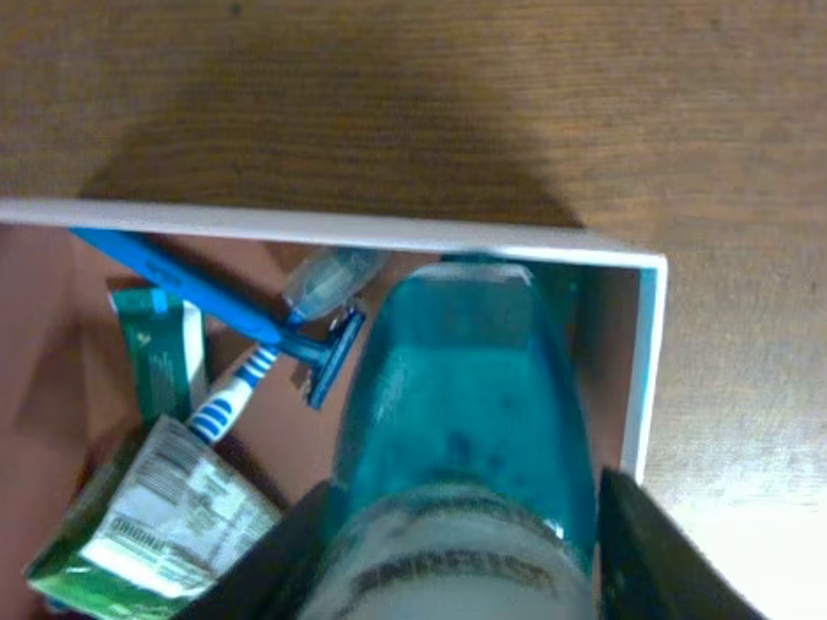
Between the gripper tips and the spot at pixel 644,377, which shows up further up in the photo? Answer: the spot at pixel 644,377
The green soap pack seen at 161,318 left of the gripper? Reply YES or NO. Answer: YES
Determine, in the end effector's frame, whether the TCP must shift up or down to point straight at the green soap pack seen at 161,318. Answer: down
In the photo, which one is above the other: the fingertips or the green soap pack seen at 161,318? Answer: the green soap pack seen at 161,318
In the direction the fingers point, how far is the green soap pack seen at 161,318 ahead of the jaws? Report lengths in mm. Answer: 115
